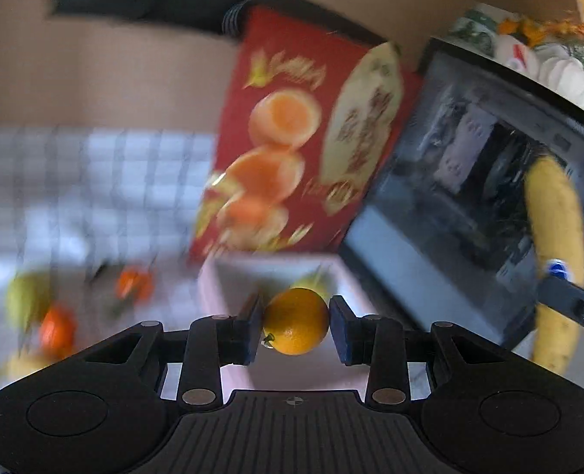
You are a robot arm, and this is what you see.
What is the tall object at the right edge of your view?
A yellow, elongated, blurry object
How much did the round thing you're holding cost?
I can't tell its price from the photo.
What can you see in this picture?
A black gripper holds a round orange object above a white, box-like container, with blurry fruit-like items on the left and a red panel with fruit pictures behind.
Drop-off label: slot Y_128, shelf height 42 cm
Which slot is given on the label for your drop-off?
The label gives slot Y_128.
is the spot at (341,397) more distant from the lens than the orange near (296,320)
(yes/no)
No.
